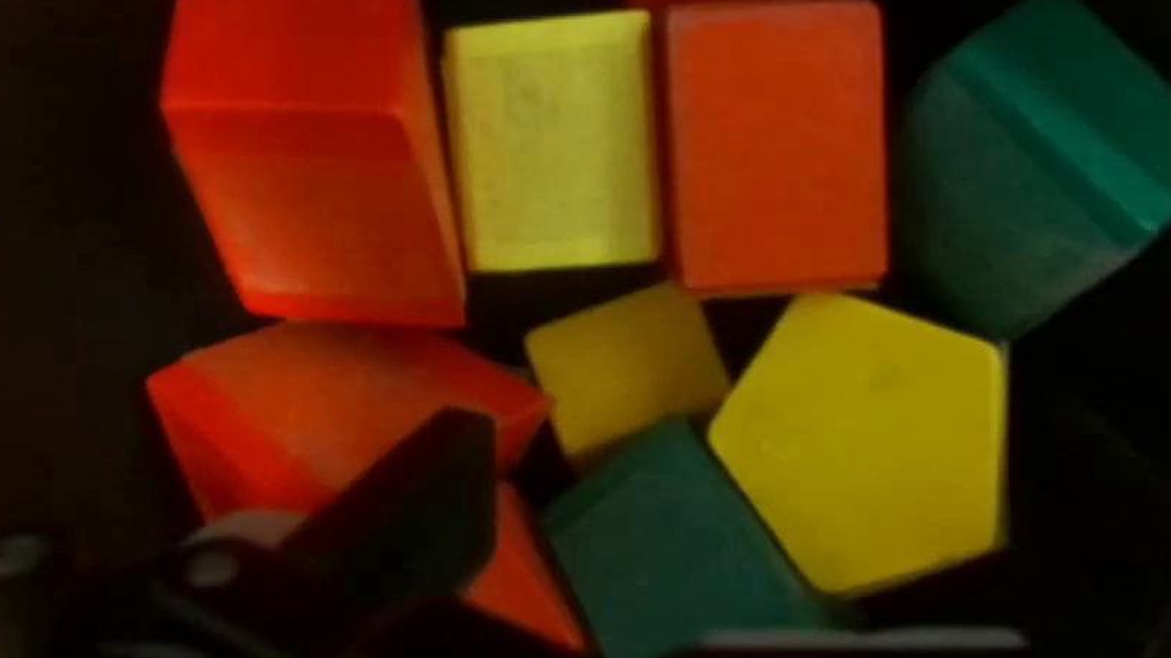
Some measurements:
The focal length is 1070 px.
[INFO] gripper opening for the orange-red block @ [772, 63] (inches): 1.0
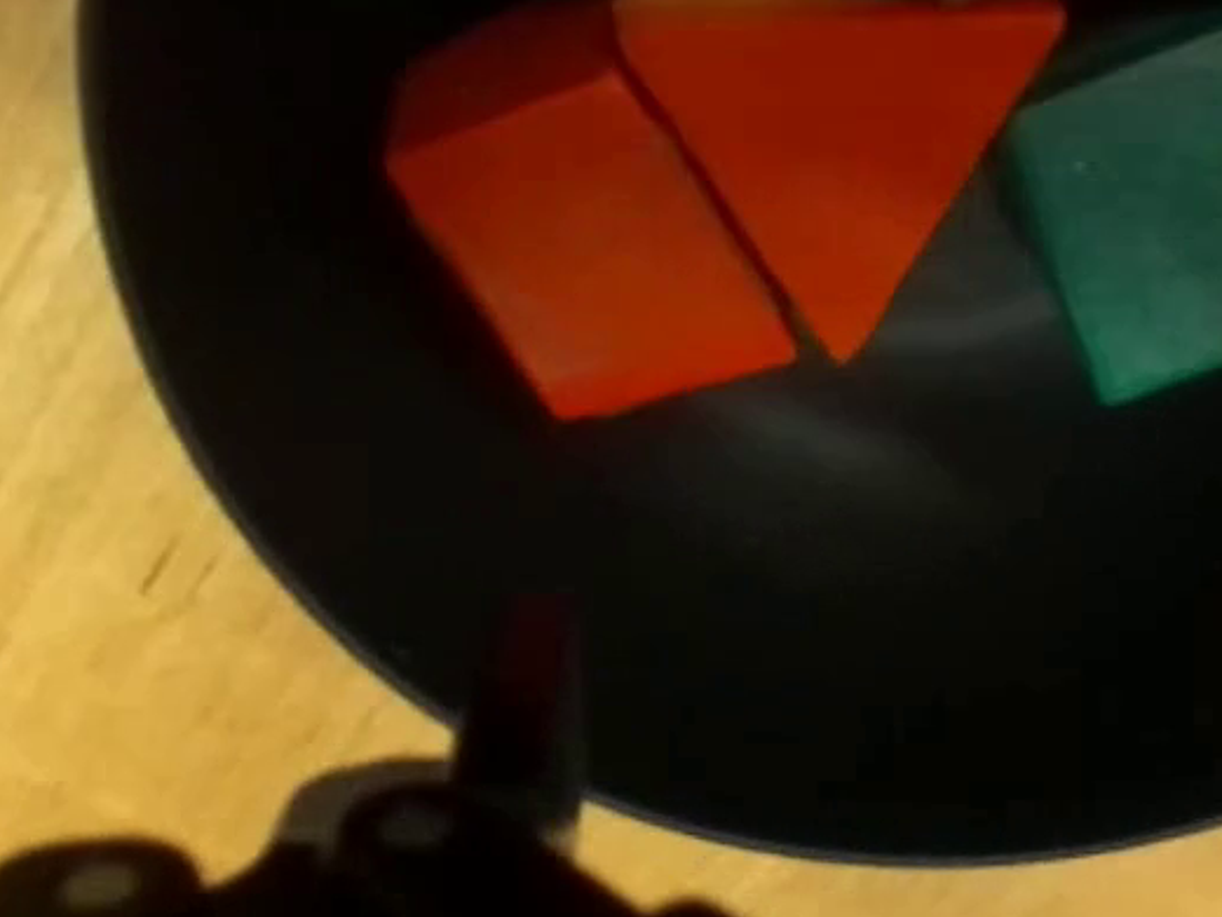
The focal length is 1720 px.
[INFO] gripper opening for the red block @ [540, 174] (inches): 1.1
